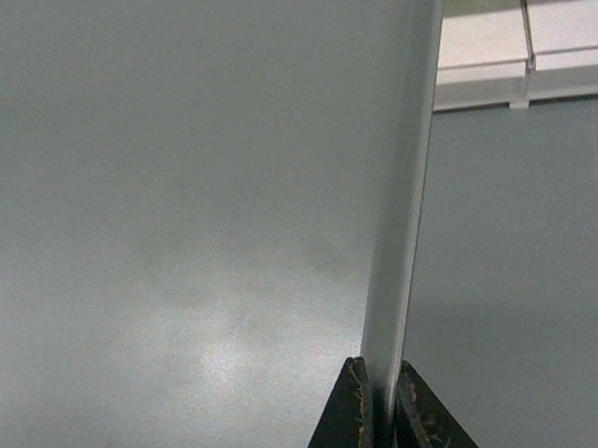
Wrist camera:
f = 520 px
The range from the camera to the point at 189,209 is 13 cm.
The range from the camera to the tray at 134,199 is 13 cm.
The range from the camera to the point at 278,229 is 12 cm.
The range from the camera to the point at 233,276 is 12 cm.
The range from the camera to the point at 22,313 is 13 cm.
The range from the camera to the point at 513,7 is 107 cm.
